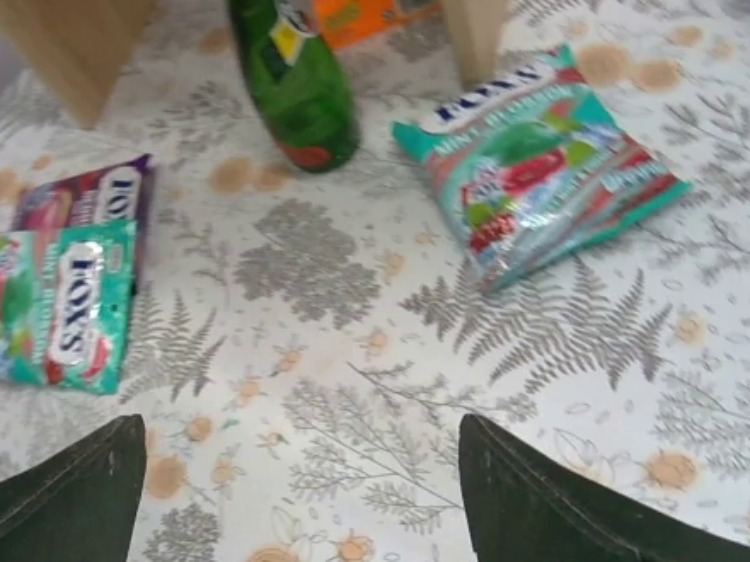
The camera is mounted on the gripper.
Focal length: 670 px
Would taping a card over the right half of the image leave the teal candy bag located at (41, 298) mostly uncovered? Yes
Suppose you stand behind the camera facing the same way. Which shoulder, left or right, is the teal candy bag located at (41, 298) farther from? Right
